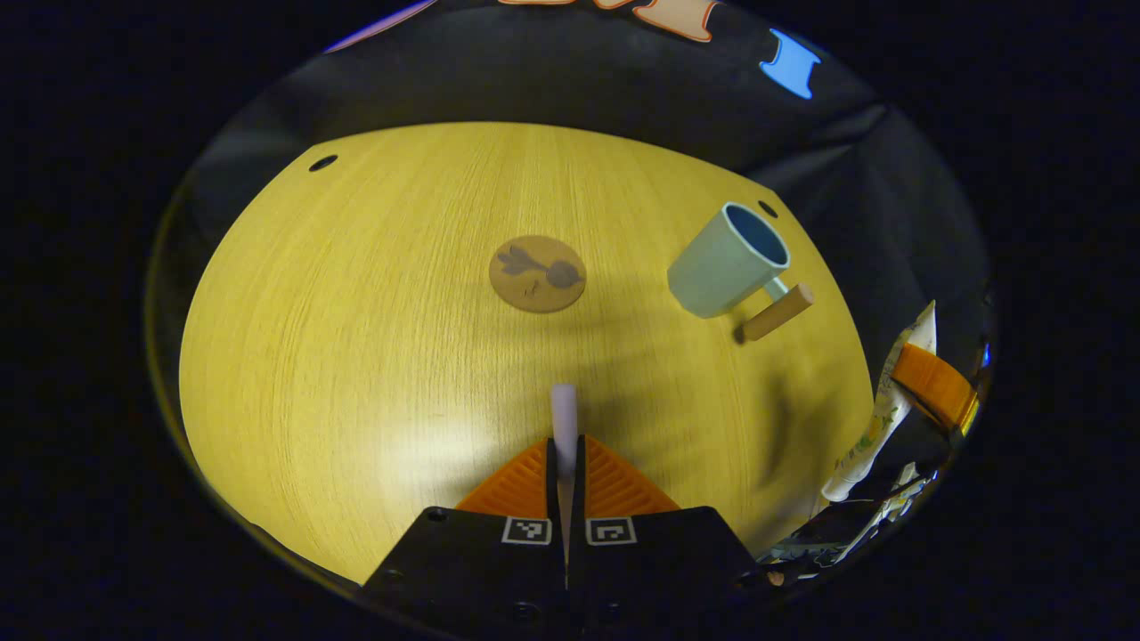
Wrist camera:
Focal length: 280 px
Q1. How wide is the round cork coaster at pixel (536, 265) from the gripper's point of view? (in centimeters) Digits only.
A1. 7.5

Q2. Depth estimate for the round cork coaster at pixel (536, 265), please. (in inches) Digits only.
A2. 8.6

